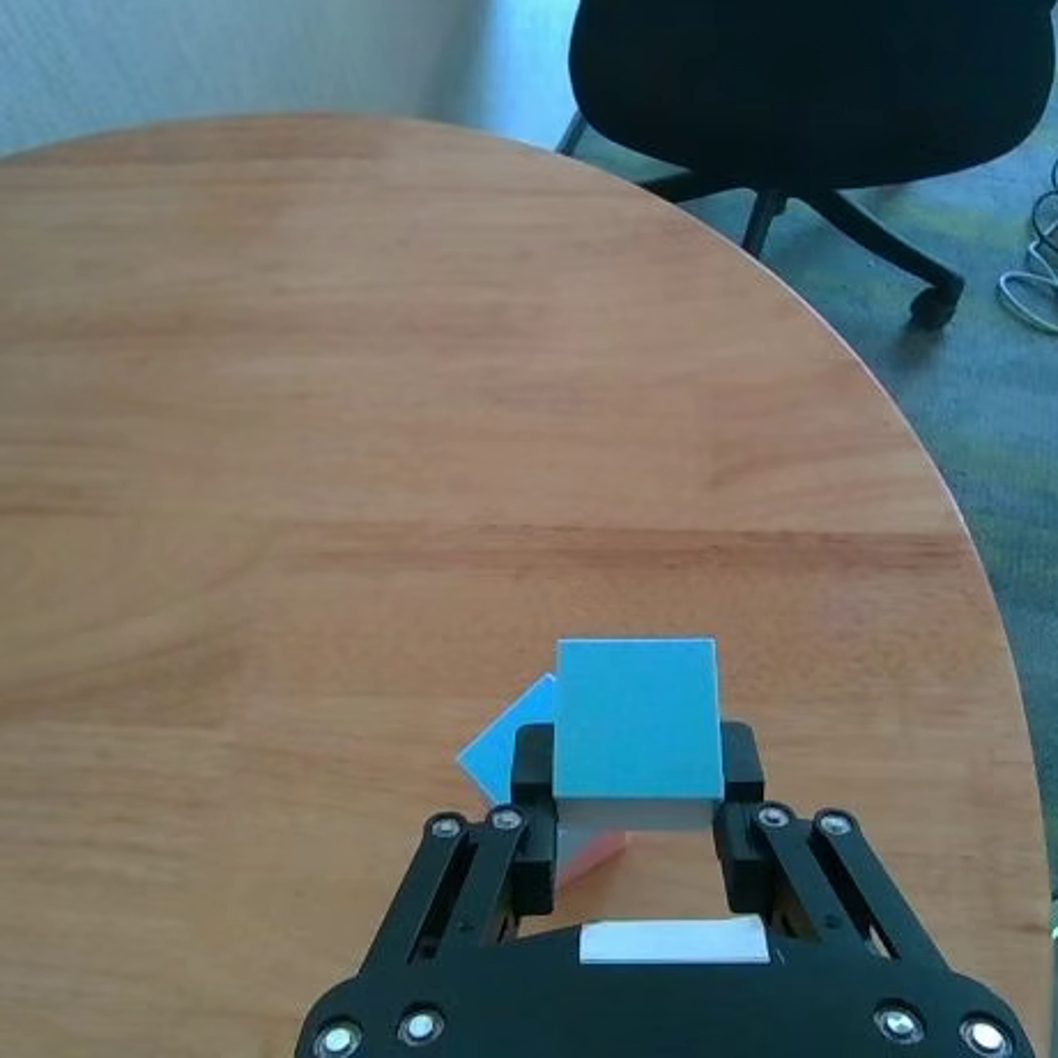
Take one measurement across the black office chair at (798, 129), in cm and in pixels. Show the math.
Physical span ≈ 49.4 cm
Endpoints: (577, 117), (1021, 143)
Span in the image = √((1021 − 577)² + (143 − 117)²) = 445 px
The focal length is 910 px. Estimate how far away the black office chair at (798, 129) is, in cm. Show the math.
Depth = focal length × physical span ÷ span in the image = 910 × 49.4 ÷ 445 = 101.0 cm
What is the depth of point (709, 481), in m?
0.315
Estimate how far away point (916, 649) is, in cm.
27.8
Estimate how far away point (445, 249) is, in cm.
38.4
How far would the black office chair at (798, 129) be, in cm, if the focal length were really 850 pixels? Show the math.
Depth = focal length × physical span ÷ span in the image = 850 × 49.4 ÷ 445 = 94.4 cm
